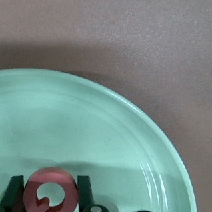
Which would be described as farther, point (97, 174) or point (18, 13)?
point (97, 174)

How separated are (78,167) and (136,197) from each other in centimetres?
4.3

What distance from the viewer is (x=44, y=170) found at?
0.147 meters

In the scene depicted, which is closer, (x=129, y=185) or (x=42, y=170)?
(x=42, y=170)

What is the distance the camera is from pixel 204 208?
0.613 ft

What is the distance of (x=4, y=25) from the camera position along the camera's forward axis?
151 millimetres

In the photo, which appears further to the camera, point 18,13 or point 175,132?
point 175,132

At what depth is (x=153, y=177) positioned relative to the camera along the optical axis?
171 millimetres

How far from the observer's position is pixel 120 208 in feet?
0.583

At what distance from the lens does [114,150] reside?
0.168 m

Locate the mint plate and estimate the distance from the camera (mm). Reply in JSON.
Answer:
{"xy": [53, 115], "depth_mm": 161}

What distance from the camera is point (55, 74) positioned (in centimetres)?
14.4

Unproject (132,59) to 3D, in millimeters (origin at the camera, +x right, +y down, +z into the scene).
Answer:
(16, -29, 162)

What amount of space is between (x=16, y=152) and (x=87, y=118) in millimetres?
52

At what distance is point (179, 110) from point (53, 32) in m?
0.093

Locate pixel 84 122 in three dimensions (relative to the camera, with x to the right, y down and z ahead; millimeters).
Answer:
(-14, 10, 163)

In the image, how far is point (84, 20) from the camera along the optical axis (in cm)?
15.5

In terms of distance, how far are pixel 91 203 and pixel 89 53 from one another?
0.086 meters
